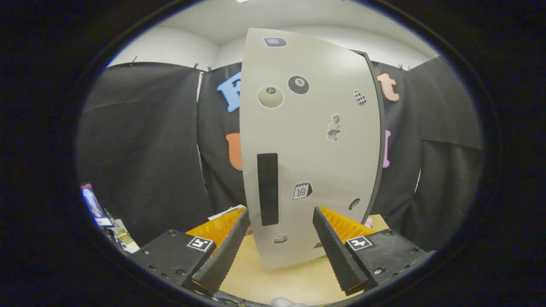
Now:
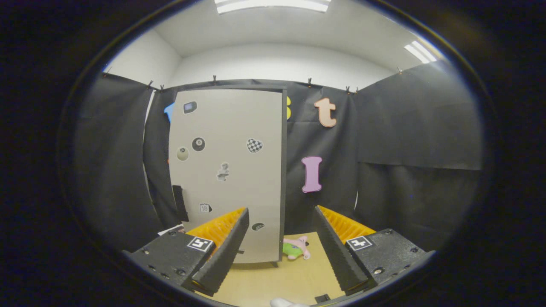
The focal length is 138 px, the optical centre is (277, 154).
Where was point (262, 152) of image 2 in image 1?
[366, 109]
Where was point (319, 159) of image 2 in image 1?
[388, 133]
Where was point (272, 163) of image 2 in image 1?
[376, 122]
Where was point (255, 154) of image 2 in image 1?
[362, 108]
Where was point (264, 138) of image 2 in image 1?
[365, 93]
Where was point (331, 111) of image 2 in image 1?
[392, 85]
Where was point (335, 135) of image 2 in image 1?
[400, 110]
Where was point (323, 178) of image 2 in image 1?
[391, 154]
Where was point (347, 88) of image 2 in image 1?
[400, 66]
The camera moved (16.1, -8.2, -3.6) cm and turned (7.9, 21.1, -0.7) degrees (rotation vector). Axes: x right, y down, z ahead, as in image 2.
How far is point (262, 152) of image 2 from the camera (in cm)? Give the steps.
In image 1: (366, 109)
Lens distortion: too large to triangulate
Depth by eye ≈ 41.3 cm
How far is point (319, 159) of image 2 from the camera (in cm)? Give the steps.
In image 1: (388, 133)
Lens distortion: too large to triangulate
Depth by eye ≈ 96.2 cm
